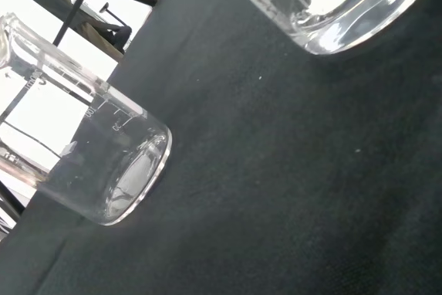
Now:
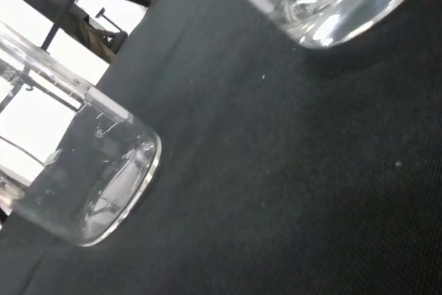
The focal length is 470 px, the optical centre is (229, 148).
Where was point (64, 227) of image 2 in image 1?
[88, 208]
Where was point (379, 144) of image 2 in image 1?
[346, 134]
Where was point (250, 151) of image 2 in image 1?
[248, 141]
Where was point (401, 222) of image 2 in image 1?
[356, 190]
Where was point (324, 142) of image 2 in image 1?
[306, 133]
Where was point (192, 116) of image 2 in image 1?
[199, 112]
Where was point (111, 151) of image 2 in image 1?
[126, 143]
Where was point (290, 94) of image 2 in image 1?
[281, 93]
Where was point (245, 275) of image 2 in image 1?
[243, 237]
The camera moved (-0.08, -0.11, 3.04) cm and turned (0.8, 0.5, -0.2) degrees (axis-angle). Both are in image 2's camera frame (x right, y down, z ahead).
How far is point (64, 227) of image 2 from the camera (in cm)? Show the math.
In image 1: (88, 208)
Lens distortion: small
Without the rotation = (88, 208) rotated by (-0.8, -0.5, 0.2) degrees = (83, 214)
Parallax in x = 83 - 64 = 19 px
Pixels from centre = 83 - 229 = -146 px
Depth = (focal length * move right - pixels from centre * move ahead) / parallax = (470 * (-0.08) - (-146) * 3.04) / 19 = (-37.6 - (-443.84)) / 19 = 406.24 / 19 = 21.4 cm
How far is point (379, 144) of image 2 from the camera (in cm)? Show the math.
In image 1: (346, 134)
Lens distortion: small
Without the rotation = (346, 134) rotated by (-0.8, -0.5, 0.2) degrees = (342, 141)
Parallax in x = 342 - 379 = -37 px
Pixels from centre = 342 - 229 = 113 px
Depth = (focal length * move right - pixels from centre * move ahead) / parallax = (470 * (-0.08) - 113 * 3.04) / (-37) = (-37.6 - 343.52) / (-37) = -381.12 / (-37) = 10.3 cm
